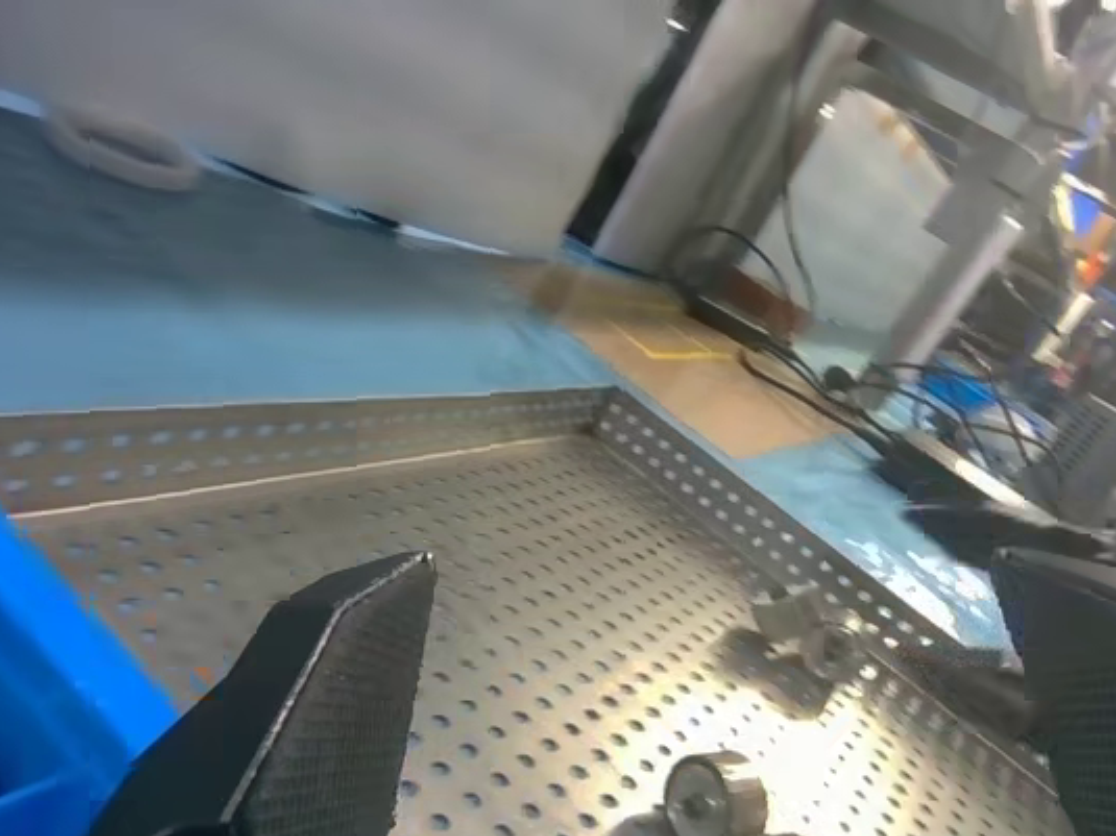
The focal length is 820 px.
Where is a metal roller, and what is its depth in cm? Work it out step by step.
Position in the image: (714, 791)
Opposite edges: (669, 821), (757, 779)
Apparent size = √((757 - 669)² + (821 - 779)²) = 98 px
Physical size ≈ 3.2 cm
Distance = focal length · physical size / apparent size = 820 · 3.2 / 98 = 26.8 cm
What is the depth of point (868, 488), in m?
0.759
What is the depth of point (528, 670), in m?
0.312
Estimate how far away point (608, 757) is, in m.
0.295
